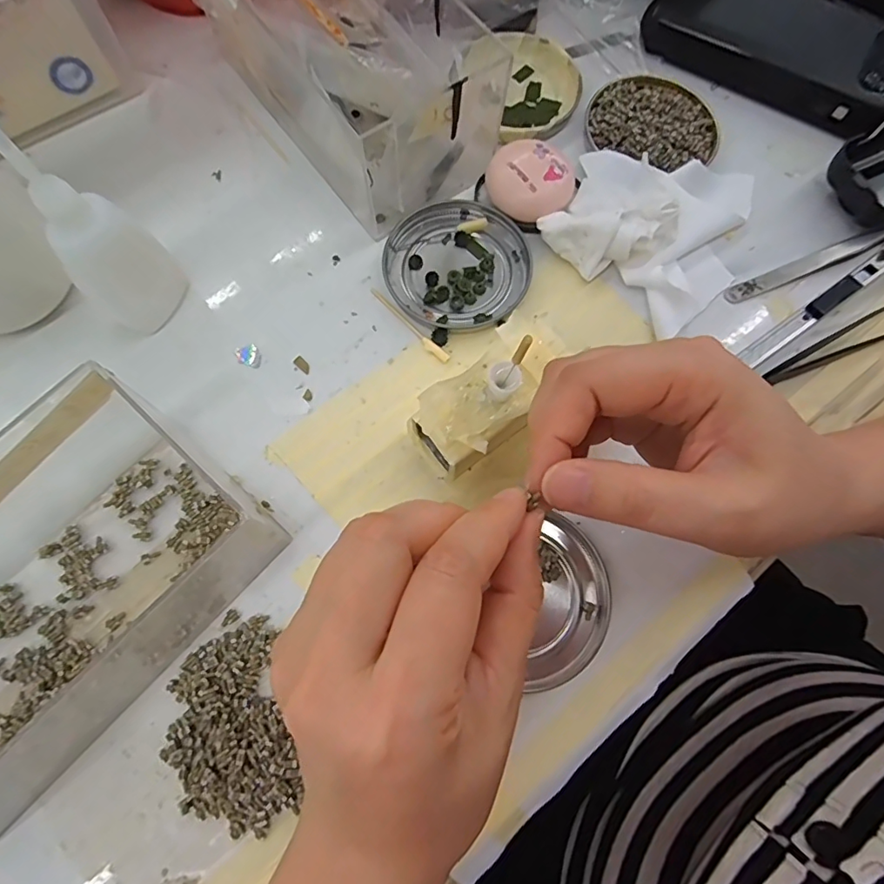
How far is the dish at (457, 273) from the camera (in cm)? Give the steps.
Edge pixels: (382, 265), (532, 265)
Actual size ≈ 8.3 cm
Apparent size = 532 − 382 = 150 px
Focal length ≈ 510 px
Depth = focal length × actual size ÷ apparent size = 510 × 8.3 ÷ 150 = 28.2 cm
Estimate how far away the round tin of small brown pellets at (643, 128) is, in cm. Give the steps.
Edge pixels: (588, 103), (718, 144)
Actual size ≈ 8.2 cm
Apparent size = √((718 − 588)² + (144 − 103)²) = 136 px
Depth = focal length × actual size ÷ apparent size = 510 × 8.2 ÷ 136 = 30.8 cm
